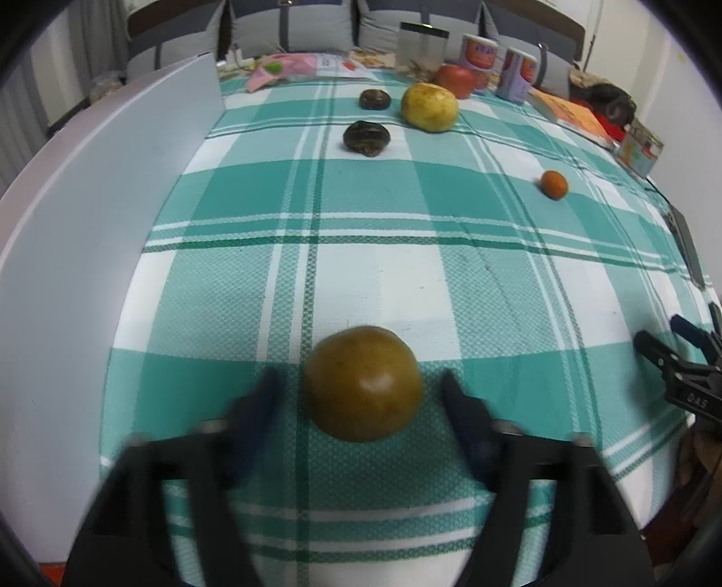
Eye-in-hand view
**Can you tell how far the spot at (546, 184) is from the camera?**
21.0 cm

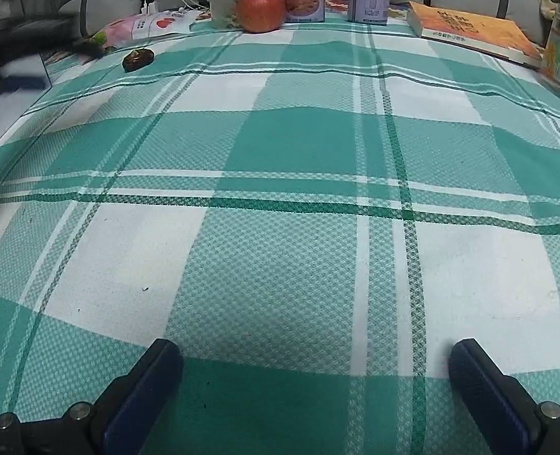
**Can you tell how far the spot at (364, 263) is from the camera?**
13.0 cm

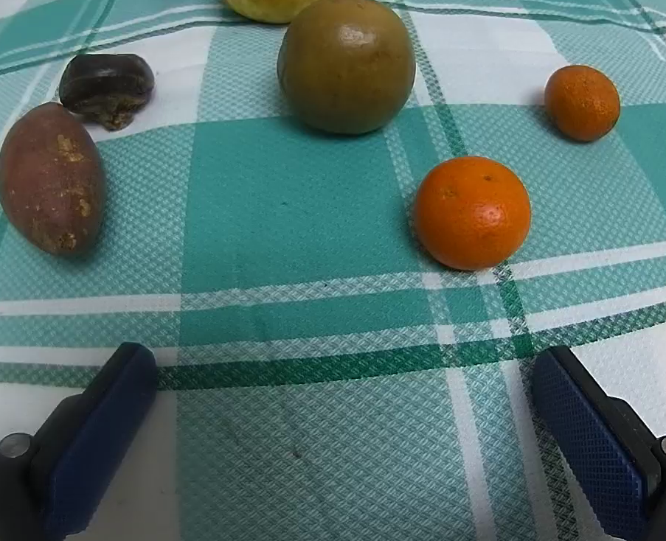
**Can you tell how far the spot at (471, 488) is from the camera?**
9.7 cm

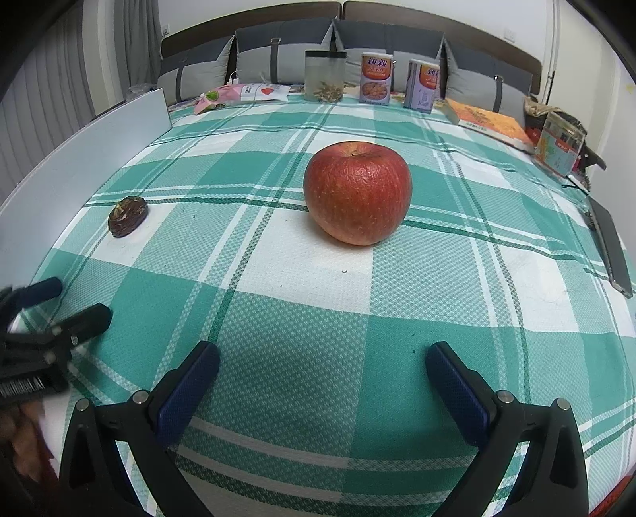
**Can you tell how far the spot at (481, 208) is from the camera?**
18.5 cm

